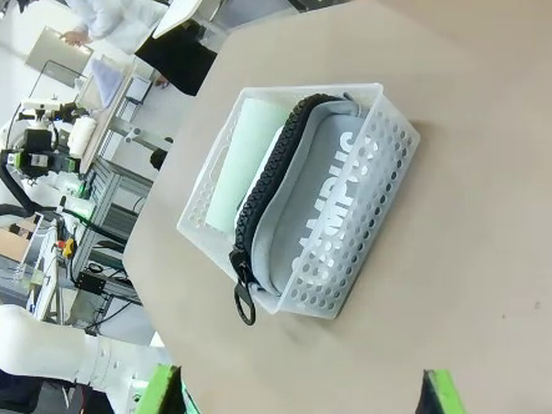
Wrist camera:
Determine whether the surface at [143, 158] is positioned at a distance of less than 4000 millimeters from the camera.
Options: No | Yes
Yes
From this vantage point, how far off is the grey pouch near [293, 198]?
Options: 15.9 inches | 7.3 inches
15.9 inches
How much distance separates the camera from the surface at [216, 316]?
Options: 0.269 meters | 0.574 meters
0.574 meters
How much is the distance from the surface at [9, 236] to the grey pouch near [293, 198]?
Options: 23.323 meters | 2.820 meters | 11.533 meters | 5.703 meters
2.820 meters
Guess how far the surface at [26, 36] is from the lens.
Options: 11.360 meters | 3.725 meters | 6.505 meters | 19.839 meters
3.725 meters
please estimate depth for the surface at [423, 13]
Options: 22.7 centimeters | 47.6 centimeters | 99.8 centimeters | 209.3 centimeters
47.6 centimeters
